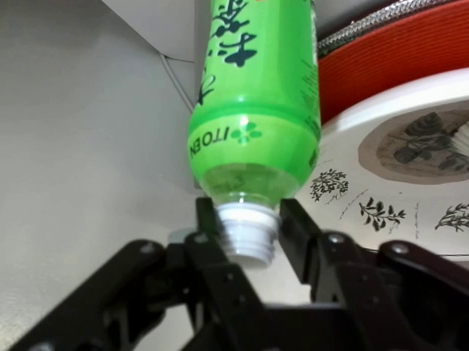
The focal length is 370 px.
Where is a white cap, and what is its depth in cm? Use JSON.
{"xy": [246, 227], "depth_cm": 15.3}
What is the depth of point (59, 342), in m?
0.08
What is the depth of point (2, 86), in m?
0.73
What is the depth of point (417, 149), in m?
0.37
